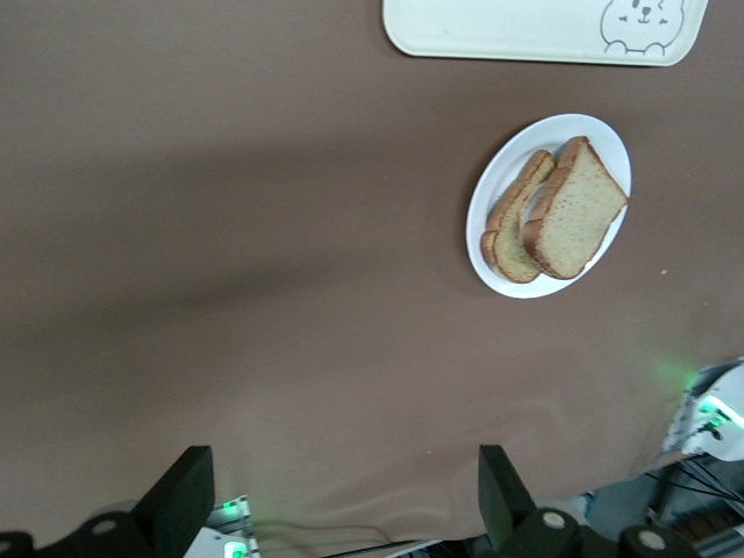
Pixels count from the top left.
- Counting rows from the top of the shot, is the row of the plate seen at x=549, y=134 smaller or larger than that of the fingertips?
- smaller
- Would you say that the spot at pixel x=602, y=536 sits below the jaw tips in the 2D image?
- yes
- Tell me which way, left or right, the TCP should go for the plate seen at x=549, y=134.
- right
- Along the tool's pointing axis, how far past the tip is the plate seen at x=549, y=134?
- ~35 cm
